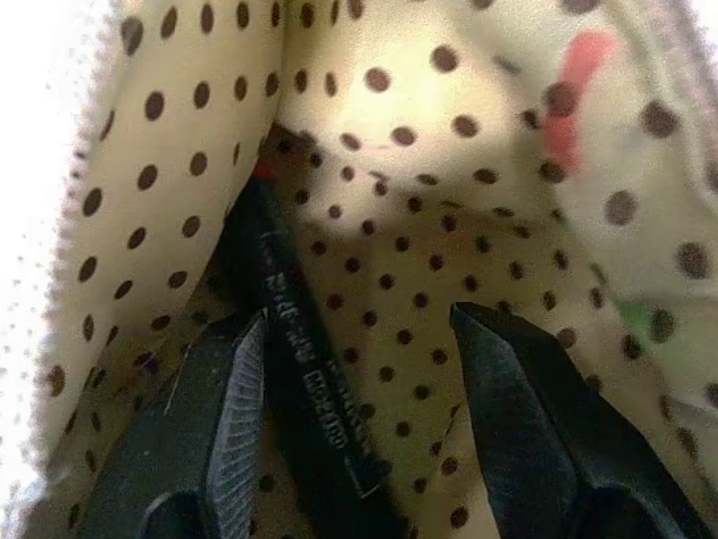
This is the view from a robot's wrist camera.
**between the point at 457,260 and the point at 239,399 which is further from camera**
The point at 457,260 is further.

**Say the depth of the dark marker located at 305,401.**
That's 10.9 cm.

**I'm trying to tell which is farther from the camera, the point at 386,359 or the point at 183,192.**
My answer is the point at 386,359.

**Not the pixel distance, the real one: how far is the point at 386,359 from the dark marker located at 305,401?**
roughly 2.2 cm

**How much distance separates the camera from the point at 425,415?**
Looks like 11.8 cm.

**What depth would a depth sensor at the camera report for the point at 563,315?**
I'd estimate 10.3 cm.

**Does the point at 713,299 lie beyond 2.6 cm of the camera? Write 1 for yes and 0 for no.**
1

**Please give distance of the point at 563,315 from the point at 713,299.**
Best guess: 4.1 cm.

